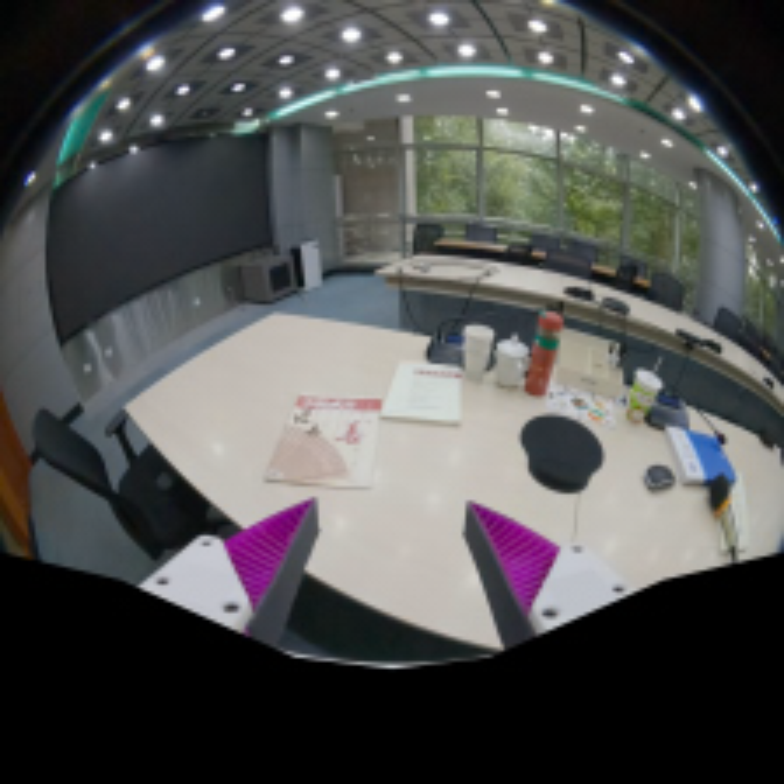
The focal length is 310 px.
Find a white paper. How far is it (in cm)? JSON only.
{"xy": [425, 393], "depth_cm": 77.2}
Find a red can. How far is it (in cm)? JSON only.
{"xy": [540, 358], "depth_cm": 70.6}
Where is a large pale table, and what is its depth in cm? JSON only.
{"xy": [386, 474], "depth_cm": 56.6}
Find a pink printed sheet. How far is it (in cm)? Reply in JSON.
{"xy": [327, 439], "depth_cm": 64.8}
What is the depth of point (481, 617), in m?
0.324
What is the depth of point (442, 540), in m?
0.443
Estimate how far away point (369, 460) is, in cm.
59.8
